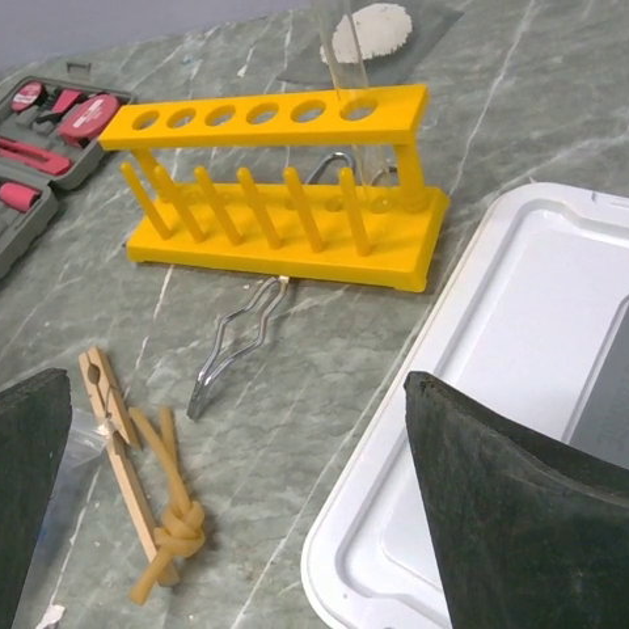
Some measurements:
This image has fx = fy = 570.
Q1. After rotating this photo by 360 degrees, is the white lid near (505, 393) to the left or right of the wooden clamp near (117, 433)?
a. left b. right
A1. b

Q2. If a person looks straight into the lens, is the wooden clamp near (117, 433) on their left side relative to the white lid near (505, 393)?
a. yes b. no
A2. b

